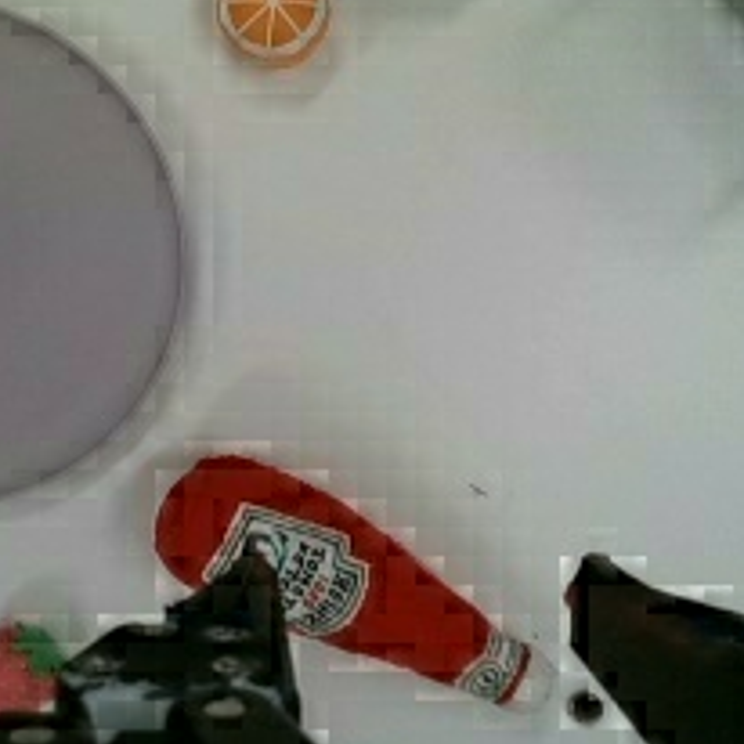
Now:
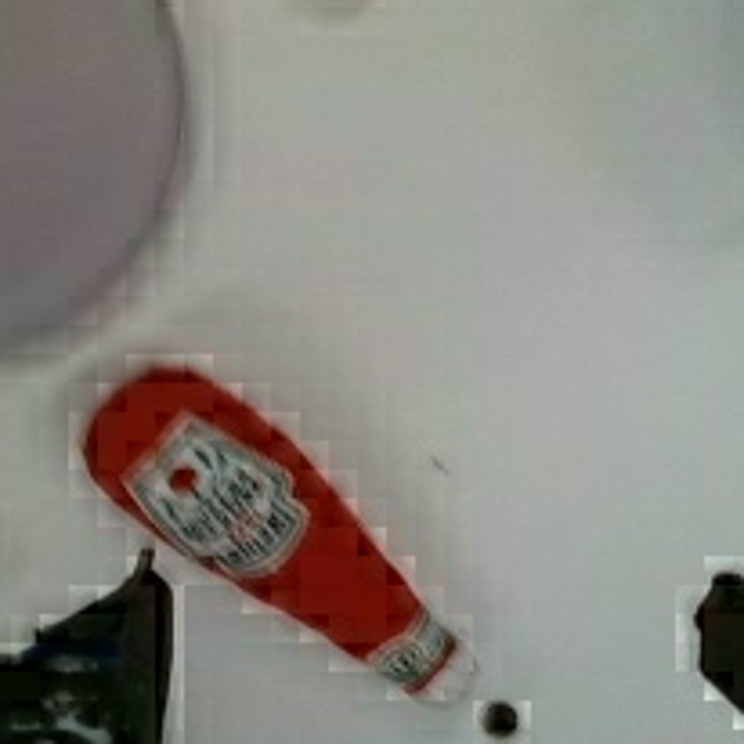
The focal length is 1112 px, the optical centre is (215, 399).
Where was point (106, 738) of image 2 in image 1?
on the gripper
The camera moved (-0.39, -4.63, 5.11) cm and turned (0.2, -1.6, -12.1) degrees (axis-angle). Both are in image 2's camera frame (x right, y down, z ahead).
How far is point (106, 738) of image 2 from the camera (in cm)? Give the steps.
In image 1: it moves with the camera, so can't triangulate
Depth by eye: about 10.9 cm
